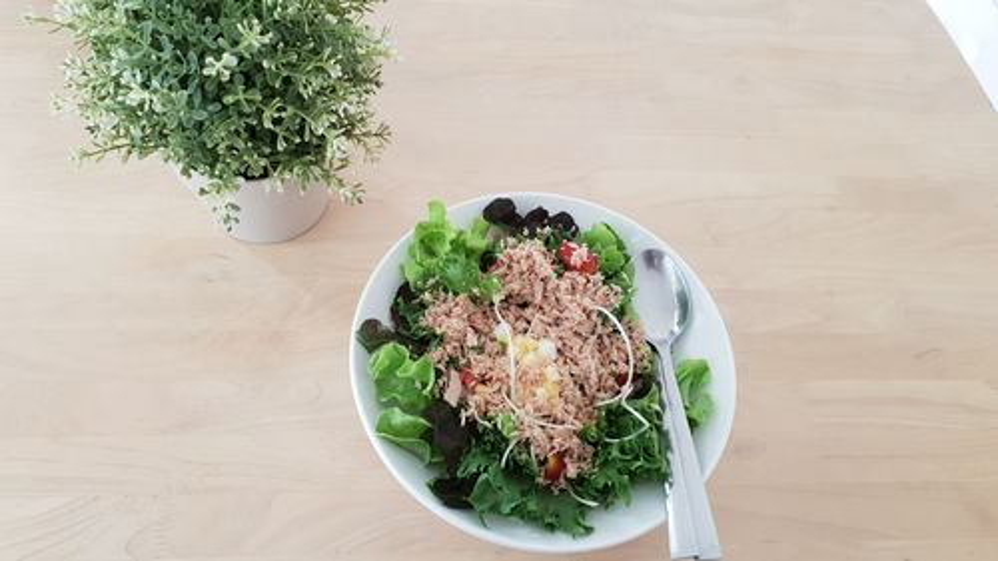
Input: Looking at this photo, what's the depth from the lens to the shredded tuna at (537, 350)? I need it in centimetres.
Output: 62.3 centimetres
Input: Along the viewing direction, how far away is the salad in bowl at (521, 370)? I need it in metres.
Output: 0.616 metres
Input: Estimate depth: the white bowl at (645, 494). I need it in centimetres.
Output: 60.1 centimetres
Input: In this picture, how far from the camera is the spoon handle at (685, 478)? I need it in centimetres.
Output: 58.4 centimetres
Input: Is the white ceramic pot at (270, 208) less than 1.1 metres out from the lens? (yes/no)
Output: Yes
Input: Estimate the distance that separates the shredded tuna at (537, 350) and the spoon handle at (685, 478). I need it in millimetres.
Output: 113 millimetres
